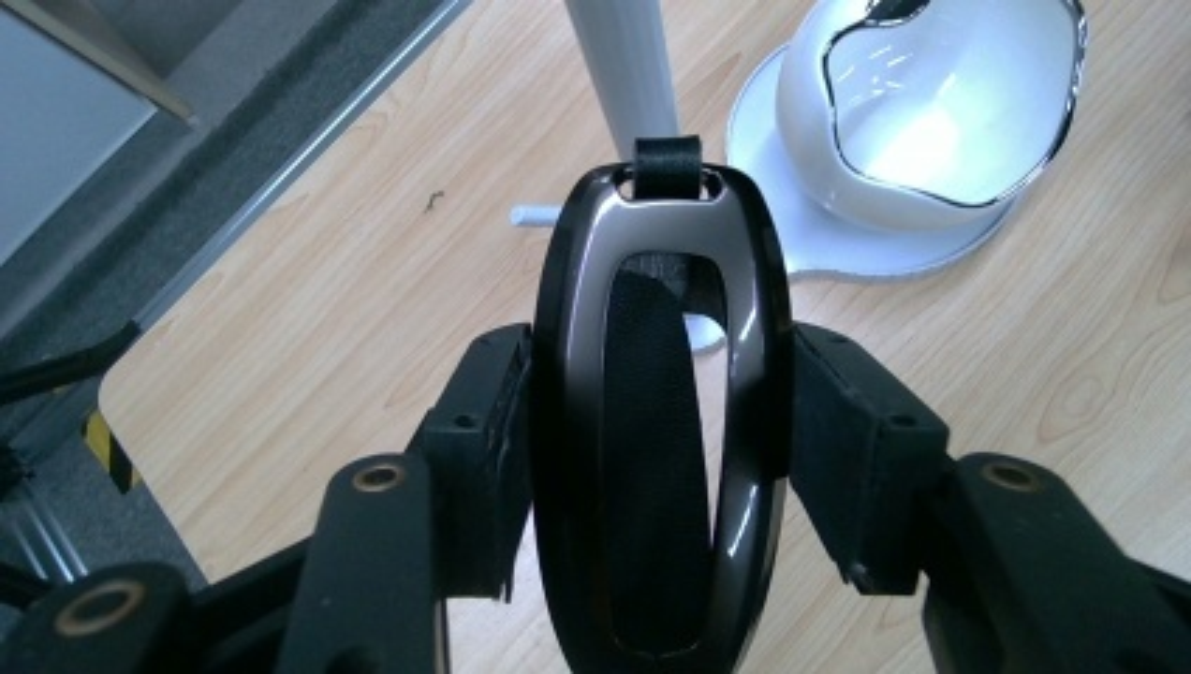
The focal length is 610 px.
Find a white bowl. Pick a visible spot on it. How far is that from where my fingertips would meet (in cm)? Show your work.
Where the fingertips would meet: pixel (647, 377), depth: about 11.4 cm
White bowl: pixel (928, 88), depth: about 33.6 cm
Ahead = object depth - fingertip depth = 33.6 - 11.4 = 22.2 cm
Right of the fingertips: about 17.5 cm
Down from the fingertips: about -14.6 cm
Straight-line distance = sqrt(ahead^2 + right^2 + down^2) = sqrt(22.2^2 + 17.5^2 + (-14.6)^2) = 31.8 cm
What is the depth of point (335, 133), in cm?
114.6
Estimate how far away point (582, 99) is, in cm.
41.2
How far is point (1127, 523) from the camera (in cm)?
29.8
